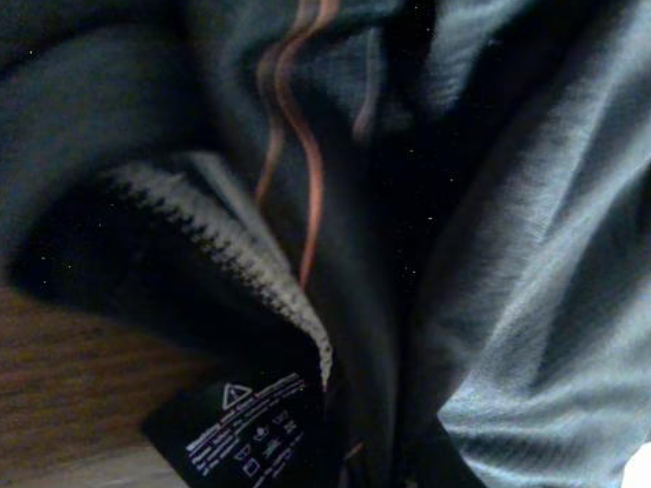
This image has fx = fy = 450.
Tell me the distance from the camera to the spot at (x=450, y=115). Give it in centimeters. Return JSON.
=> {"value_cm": 10.7}
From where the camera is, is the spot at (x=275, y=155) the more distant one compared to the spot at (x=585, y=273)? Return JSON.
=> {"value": false}
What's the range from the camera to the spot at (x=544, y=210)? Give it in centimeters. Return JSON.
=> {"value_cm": 10.0}
